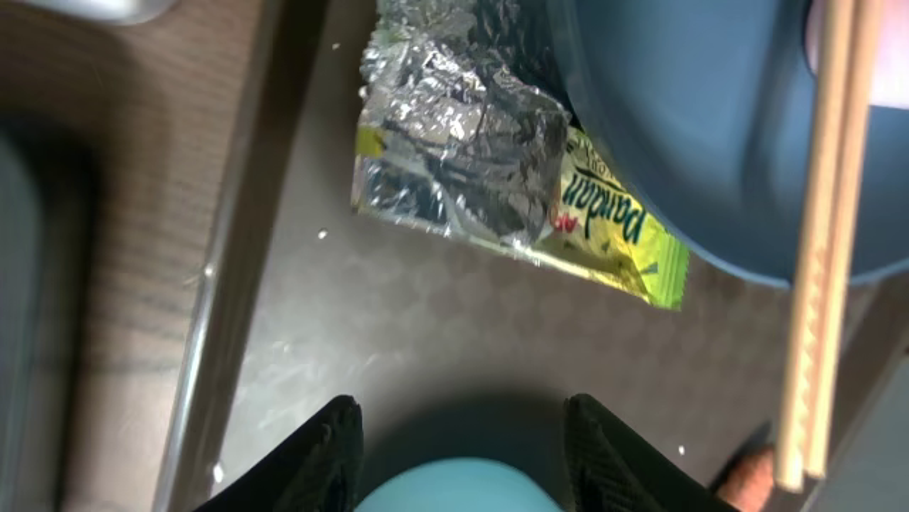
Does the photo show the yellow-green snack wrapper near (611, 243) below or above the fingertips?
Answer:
above
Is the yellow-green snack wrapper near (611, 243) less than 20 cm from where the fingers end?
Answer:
yep
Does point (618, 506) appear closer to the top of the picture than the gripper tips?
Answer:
nope
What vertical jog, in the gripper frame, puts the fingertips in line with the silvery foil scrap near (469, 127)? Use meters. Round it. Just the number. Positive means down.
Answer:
-0.05
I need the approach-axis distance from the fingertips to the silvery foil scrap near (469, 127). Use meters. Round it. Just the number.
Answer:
0.07
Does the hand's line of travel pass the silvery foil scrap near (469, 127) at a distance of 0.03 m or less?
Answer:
nope
